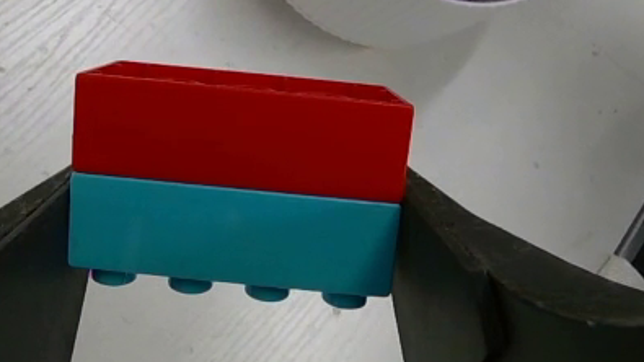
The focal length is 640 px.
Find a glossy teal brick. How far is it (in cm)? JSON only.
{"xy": [181, 230], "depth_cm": 12.1}
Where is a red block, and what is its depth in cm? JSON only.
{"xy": [214, 128], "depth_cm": 11.9}
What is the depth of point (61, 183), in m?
0.13
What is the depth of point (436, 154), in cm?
34.8
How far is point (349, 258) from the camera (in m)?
0.12
